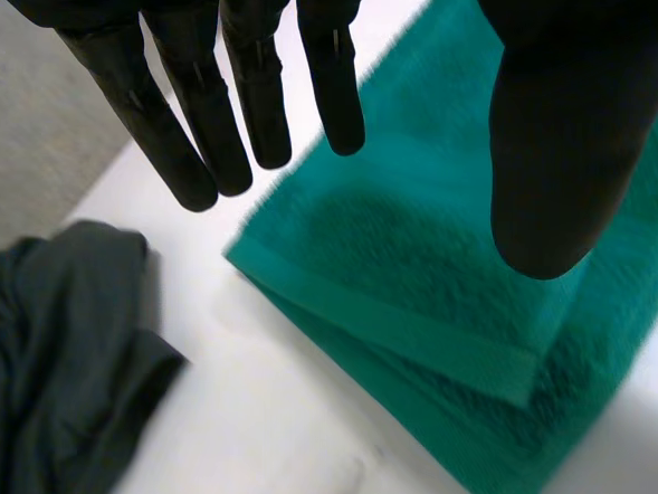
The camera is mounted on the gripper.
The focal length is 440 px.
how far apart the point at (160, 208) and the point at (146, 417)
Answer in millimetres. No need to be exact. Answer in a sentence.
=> The straight-line distance between the point at (160, 208) and the point at (146, 417) is 209 millimeters.
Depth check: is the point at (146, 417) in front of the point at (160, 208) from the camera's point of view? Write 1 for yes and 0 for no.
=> 1
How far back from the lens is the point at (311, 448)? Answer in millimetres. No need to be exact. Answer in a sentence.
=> The point at (311, 448) is at a depth of 204 millimeters.
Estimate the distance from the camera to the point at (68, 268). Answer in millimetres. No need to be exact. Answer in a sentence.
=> Along the camera's viewing axis, the point at (68, 268) is 308 millimeters out.
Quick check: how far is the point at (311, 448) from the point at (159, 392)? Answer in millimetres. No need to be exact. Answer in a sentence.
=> The distance of the point at (311, 448) from the point at (159, 392) is about 109 millimeters.
